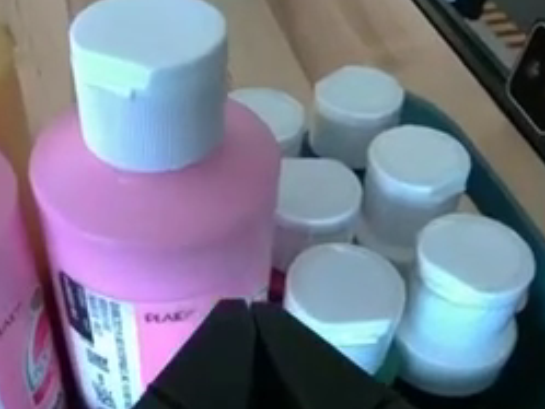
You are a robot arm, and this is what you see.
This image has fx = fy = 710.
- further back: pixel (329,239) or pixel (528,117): pixel (528,117)
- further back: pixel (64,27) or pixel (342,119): pixel (64,27)
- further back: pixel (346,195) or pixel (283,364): pixel (346,195)
